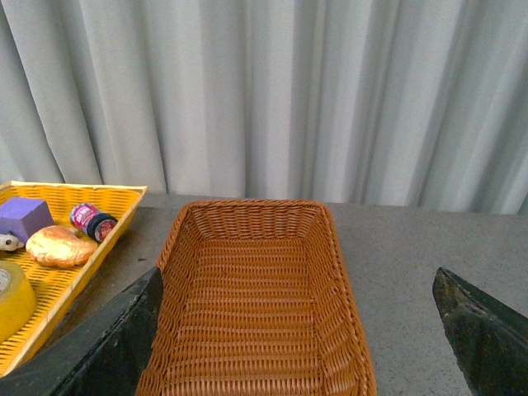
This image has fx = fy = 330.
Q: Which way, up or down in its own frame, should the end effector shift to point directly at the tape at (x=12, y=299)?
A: down
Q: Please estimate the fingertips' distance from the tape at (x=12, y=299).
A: 0.443 metres
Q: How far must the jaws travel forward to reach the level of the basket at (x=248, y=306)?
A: 0.229 metres
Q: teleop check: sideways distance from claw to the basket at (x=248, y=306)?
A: 0.029 metres left
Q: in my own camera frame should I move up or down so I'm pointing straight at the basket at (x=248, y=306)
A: down
